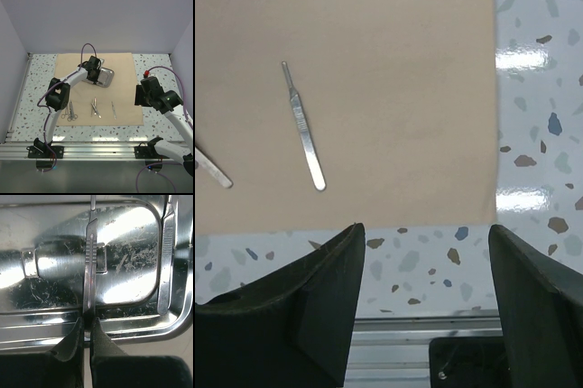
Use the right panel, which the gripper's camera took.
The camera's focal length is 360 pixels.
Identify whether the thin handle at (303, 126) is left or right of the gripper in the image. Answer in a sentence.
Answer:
To grasp the thin handle at (303, 126), the jaws have to slide left.
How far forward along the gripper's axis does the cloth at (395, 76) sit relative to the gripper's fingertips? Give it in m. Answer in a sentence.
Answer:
The remaining forward travel before the fingers are even with the cloth at (395, 76) is 0.210 metres.
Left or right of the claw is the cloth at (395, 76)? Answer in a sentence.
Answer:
The side of the gripper that the cloth at (395, 76) is on is the left.
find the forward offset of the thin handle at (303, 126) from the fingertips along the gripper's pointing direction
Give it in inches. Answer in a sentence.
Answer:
The forward offset of the thin handle at (303, 126) from the gripper's fingertips along the gripper's pointing direction is 7.2 inches.
